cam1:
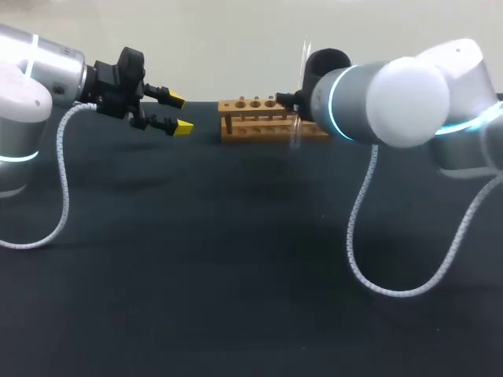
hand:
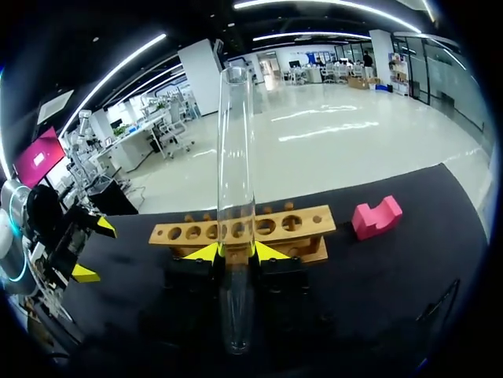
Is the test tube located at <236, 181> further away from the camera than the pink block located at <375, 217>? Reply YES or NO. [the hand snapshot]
NO
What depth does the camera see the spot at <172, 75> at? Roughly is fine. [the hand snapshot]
4.8 meters
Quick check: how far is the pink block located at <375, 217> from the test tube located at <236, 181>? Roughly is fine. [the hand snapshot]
0.2 meters
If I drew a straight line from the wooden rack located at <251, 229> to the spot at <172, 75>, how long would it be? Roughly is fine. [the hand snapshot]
6.6 meters
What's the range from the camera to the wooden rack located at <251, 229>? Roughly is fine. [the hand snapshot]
0.1 meters
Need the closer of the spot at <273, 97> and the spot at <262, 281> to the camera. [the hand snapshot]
the spot at <262, 281>
